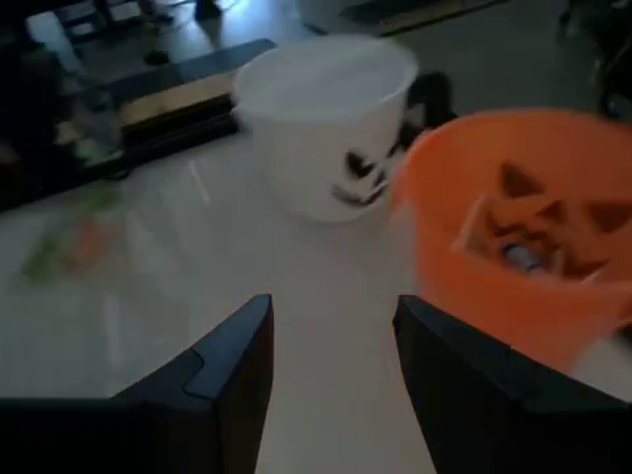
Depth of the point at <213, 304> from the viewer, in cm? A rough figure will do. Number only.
34

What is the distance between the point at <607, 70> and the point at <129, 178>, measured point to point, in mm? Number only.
2289

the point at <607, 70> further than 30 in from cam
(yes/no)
Yes.

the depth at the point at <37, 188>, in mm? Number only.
458

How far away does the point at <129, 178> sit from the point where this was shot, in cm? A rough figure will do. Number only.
48

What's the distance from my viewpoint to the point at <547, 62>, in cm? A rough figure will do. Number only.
236

